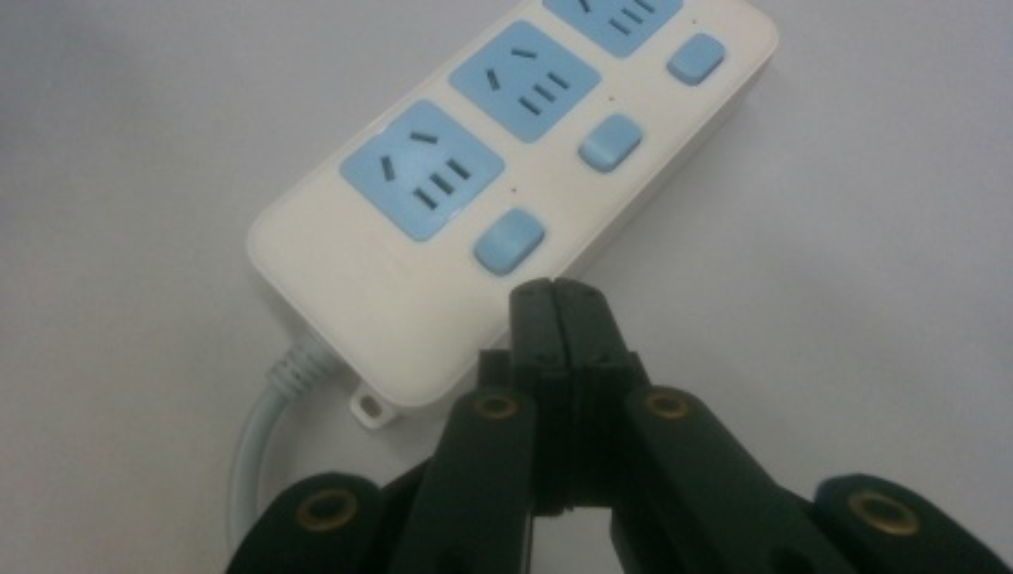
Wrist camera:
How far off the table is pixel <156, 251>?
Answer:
0.0 centimetres
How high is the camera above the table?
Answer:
15.5 centimetres
